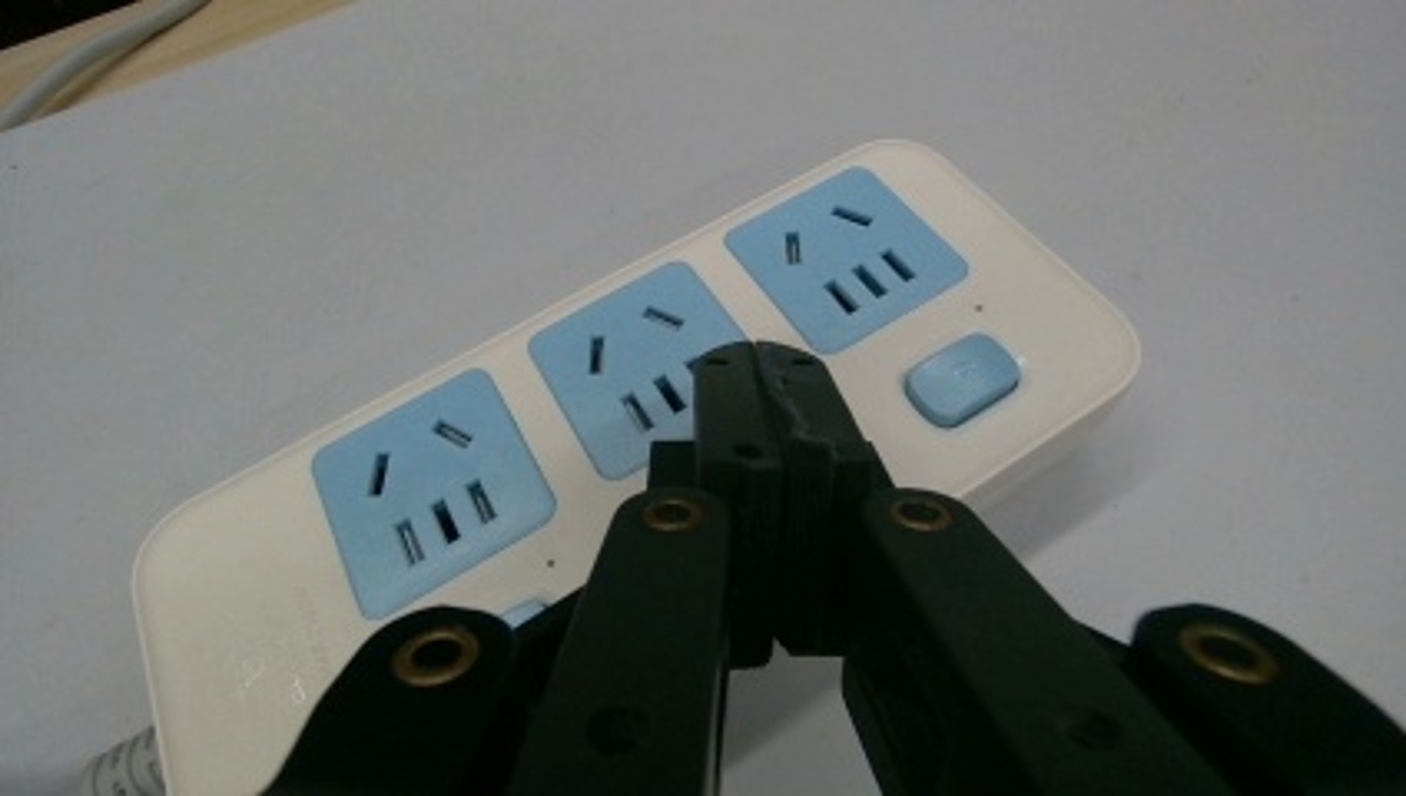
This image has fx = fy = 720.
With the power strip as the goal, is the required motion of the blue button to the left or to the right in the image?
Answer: Left.
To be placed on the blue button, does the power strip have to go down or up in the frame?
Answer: Up.
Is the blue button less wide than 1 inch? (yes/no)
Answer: Yes.
